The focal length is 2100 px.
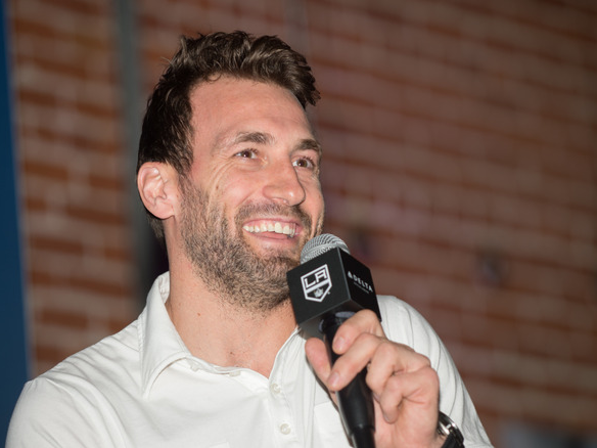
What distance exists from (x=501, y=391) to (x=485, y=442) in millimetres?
4766

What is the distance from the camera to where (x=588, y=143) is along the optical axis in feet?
33.4

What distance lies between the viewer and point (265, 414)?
407 cm

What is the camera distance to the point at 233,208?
4495 mm

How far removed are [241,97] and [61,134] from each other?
225cm

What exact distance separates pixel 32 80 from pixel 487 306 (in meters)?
2.87

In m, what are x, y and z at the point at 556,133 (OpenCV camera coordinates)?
(1.23, -0.43, 10.00)

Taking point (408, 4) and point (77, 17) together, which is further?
point (408, 4)

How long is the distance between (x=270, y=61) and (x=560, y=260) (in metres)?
4.84

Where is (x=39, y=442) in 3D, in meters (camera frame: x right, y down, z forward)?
(-0.48, 0.40, 3.88)

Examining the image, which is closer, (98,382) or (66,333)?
(98,382)

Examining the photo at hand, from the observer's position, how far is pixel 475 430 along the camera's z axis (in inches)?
168

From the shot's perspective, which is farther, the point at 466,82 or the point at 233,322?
the point at 466,82

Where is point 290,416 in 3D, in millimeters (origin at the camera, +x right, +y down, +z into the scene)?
(-15, 372, 4051)

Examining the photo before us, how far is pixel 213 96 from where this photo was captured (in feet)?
16.2

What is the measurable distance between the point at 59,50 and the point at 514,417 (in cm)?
278

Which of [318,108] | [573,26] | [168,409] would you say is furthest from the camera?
[573,26]

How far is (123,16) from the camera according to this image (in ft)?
24.5

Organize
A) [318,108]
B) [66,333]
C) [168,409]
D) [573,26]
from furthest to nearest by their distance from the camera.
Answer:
[573,26], [318,108], [66,333], [168,409]

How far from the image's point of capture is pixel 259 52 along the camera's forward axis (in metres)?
5.01

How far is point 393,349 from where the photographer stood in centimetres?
315

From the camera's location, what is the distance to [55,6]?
7135mm

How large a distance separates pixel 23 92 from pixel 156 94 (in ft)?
5.55
